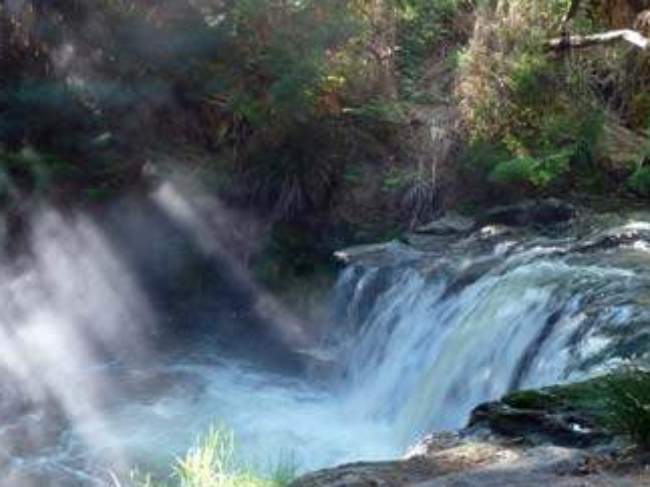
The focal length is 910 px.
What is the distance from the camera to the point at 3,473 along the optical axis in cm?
833

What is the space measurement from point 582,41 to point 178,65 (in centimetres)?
559

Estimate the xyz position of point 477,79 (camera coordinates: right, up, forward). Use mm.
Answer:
(2130, 2261, 12704)

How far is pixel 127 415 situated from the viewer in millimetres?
9710

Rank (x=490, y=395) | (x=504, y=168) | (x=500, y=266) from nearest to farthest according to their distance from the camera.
1. (x=490, y=395)
2. (x=500, y=266)
3. (x=504, y=168)

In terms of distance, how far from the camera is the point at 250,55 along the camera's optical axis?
1311cm

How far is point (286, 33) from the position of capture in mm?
12601

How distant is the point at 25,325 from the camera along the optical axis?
40.9 feet

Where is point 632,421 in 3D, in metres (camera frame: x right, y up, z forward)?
(1.68, -0.97, 4.80)

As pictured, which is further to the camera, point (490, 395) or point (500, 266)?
point (500, 266)

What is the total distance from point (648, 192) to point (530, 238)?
265cm

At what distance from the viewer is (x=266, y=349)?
11.9 meters

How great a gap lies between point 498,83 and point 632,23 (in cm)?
348

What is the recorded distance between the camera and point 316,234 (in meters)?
13.2

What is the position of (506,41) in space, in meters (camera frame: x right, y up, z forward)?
(2.52, 2.79, 12.73)

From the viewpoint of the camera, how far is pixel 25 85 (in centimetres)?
1262

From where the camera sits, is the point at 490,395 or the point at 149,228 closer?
the point at 490,395

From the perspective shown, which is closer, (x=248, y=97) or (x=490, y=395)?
(x=490, y=395)

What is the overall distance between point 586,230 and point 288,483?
6592 mm

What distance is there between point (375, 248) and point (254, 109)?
268 cm

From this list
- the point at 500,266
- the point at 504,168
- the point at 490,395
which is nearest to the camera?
the point at 490,395

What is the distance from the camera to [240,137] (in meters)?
13.7

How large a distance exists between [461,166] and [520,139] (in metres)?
0.87
